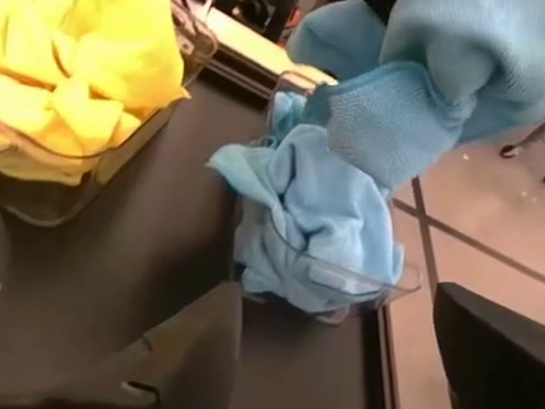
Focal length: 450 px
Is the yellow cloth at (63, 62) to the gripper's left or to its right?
The answer is left.
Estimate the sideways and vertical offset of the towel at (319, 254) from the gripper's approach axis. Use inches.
The gripper should go 0.3 in to the right and 3.9 in down.
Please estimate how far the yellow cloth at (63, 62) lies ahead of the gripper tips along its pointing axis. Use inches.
About 9.6 in, forward only.
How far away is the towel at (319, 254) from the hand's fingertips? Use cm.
26.8 cm from the fingertips.
